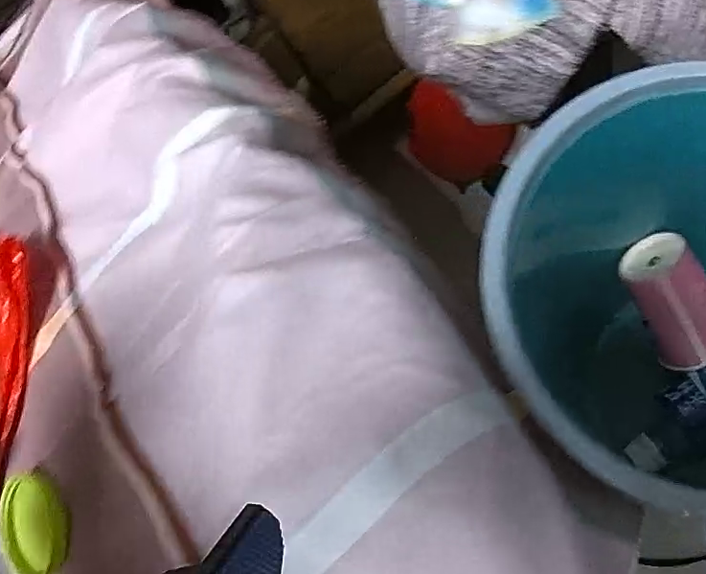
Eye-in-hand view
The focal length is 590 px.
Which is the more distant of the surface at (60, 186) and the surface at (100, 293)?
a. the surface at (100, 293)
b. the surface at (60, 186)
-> b
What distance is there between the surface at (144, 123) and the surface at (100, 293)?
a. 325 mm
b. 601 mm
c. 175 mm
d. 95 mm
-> d
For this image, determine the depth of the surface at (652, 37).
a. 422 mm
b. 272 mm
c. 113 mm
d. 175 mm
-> b
